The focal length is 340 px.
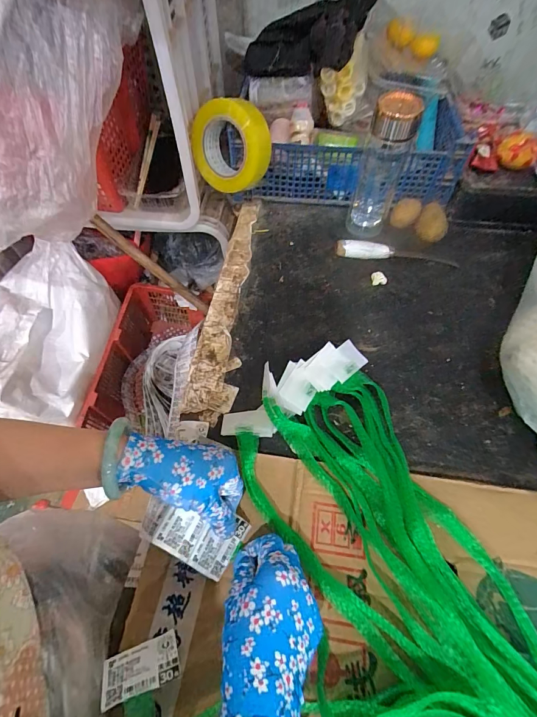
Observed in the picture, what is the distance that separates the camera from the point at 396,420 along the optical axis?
43.1 cm

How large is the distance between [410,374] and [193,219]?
473mm

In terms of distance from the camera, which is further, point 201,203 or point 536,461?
point 201,203

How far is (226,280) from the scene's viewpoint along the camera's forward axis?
544 mm

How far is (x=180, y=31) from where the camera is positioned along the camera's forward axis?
20.21 inches

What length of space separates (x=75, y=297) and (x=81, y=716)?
679mm

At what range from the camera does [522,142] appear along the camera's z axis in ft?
1.811

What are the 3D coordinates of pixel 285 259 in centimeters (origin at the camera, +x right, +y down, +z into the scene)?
(2.7, -16.2, 56.5)

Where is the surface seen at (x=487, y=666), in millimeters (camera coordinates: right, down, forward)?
(171, 240, 269)

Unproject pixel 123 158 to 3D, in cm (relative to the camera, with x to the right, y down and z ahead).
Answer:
(-26.7, -36.8, 63.3)

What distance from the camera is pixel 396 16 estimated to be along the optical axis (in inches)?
22.62

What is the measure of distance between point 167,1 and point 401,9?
1.271ft

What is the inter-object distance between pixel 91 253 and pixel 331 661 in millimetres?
892

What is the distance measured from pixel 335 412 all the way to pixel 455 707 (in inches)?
10.59

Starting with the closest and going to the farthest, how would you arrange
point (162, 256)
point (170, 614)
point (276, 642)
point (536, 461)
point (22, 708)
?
point (22, 708)
point (276, 642)
point (170, 614)
point (536, 461)
point (162, 256)

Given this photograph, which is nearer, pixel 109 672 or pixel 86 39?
pixel 109 672

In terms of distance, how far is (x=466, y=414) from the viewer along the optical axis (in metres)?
0.432

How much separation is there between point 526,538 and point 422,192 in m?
0.514

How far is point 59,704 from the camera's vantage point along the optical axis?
24.4 cm

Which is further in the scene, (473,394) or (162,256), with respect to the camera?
(162,256)

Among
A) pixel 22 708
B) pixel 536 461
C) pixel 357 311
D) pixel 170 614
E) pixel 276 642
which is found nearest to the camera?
pixel 22 708

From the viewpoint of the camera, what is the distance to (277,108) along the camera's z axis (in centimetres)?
59.6

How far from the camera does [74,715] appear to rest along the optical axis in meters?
0.252
